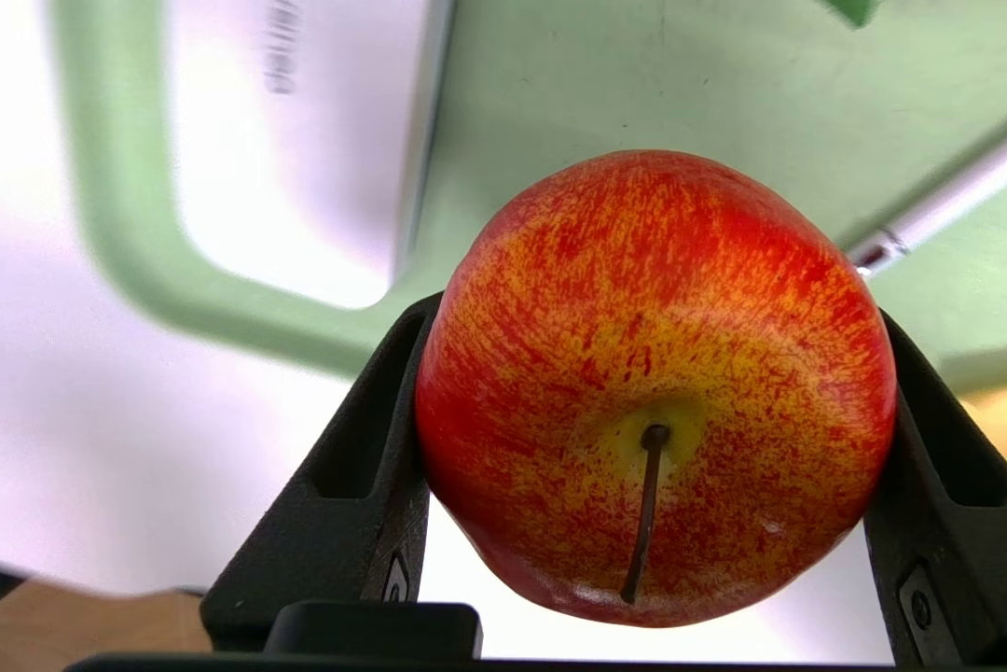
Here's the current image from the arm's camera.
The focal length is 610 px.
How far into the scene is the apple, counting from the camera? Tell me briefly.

The depth is 7.7 centimeters.

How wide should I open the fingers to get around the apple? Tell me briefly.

Around 6.7 centimeters across.

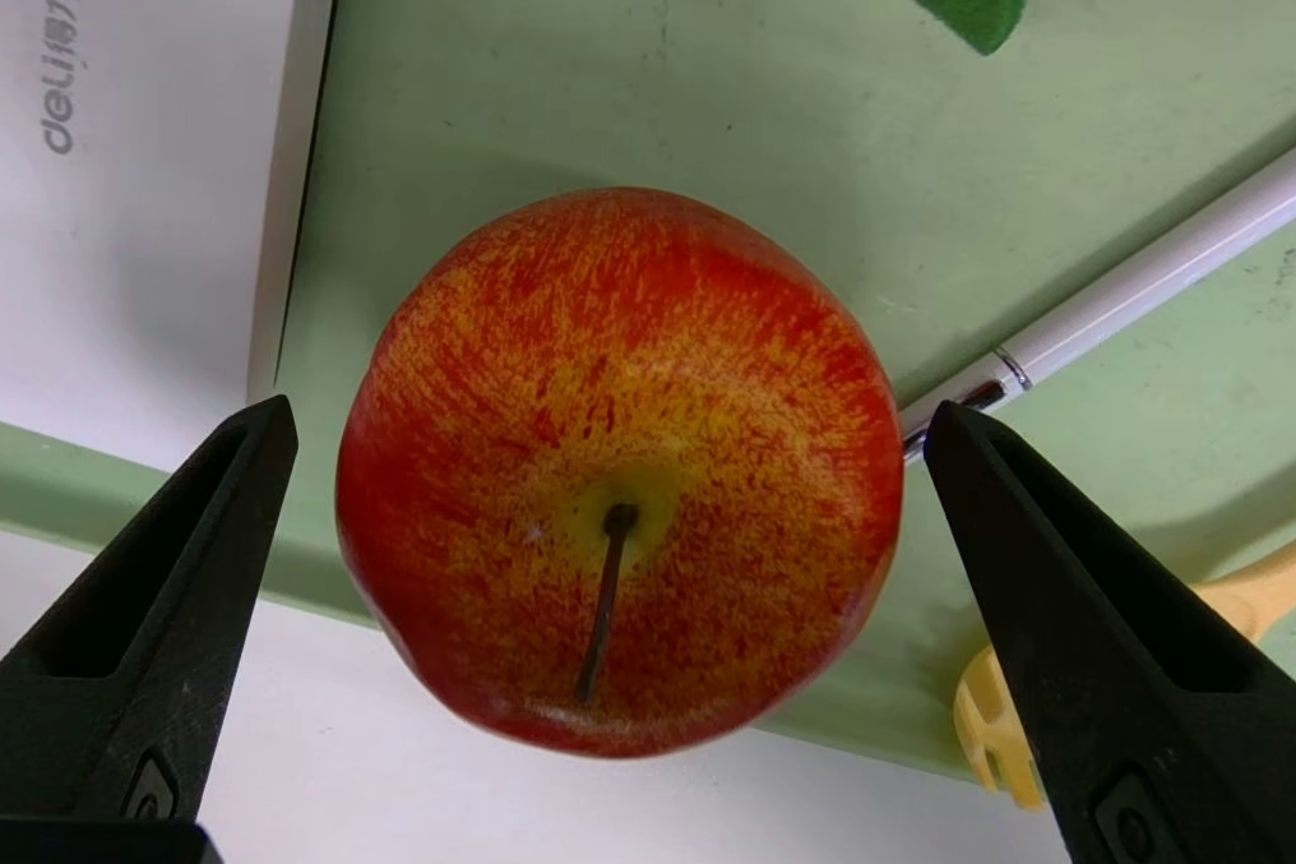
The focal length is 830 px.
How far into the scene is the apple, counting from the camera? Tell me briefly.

The depth is 9.2 centimeters.

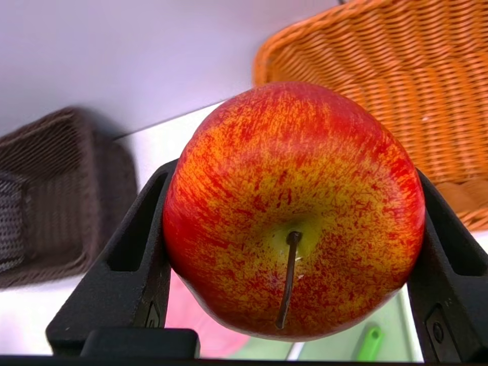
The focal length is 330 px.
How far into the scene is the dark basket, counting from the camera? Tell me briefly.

The depth is 55.3 centimeters.

